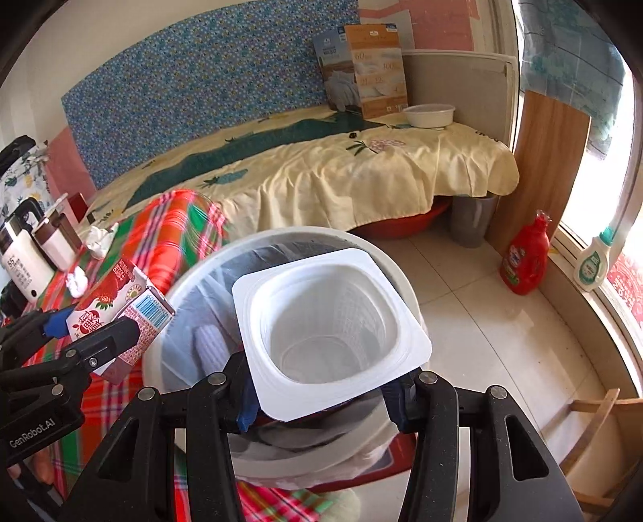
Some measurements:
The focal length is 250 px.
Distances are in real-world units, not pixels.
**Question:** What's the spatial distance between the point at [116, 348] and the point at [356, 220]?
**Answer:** It's about 63.0 cm.

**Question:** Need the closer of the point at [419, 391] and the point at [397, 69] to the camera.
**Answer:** The point at [419, 391] is nearer.

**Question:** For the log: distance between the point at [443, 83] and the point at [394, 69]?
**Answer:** Close to 26.2 cm.

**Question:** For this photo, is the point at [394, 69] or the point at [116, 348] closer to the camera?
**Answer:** The point at [116, 348] is the nearer one.

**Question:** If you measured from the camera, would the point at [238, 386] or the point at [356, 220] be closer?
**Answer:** The nearer one is the point at [238, 386].

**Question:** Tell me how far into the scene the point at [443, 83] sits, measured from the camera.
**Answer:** The point at [443, 83] sits about 75.6 cm away.

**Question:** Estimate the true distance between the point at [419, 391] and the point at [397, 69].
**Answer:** Approximately 134.3 cm.

